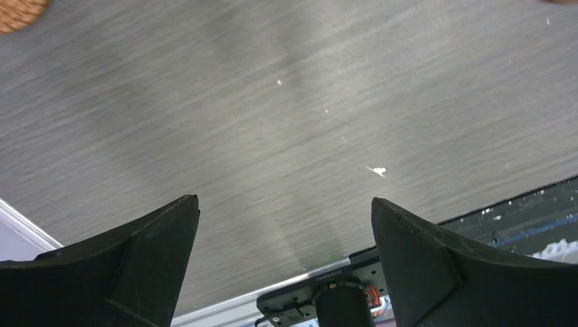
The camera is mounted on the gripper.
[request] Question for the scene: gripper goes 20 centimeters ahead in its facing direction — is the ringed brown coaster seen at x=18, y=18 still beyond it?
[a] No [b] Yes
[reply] [a] No
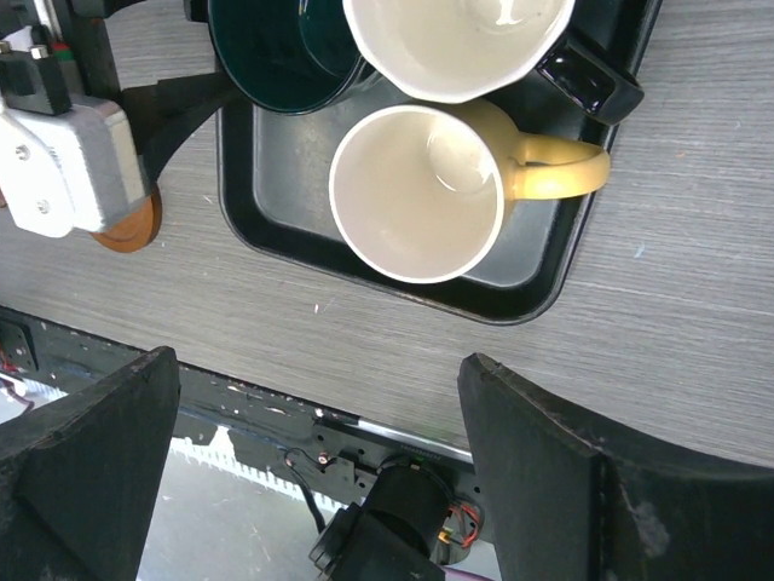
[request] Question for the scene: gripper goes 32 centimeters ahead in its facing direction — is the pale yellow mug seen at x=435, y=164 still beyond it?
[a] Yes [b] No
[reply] [b] No
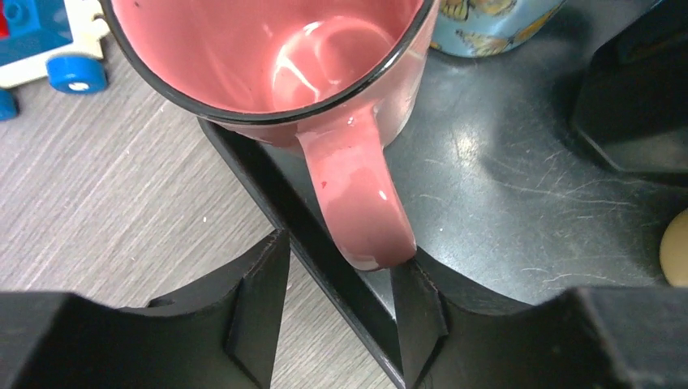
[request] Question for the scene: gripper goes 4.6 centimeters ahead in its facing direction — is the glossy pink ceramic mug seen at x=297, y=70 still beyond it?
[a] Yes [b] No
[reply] [a] Yes
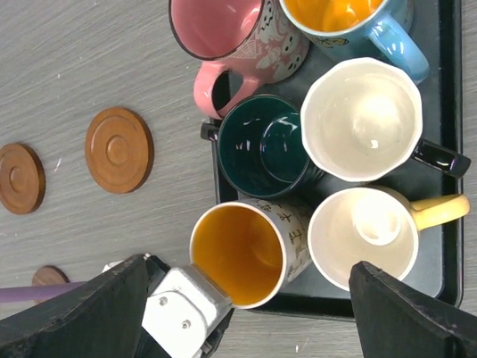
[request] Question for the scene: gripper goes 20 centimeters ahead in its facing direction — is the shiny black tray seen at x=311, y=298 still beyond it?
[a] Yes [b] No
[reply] [b] No
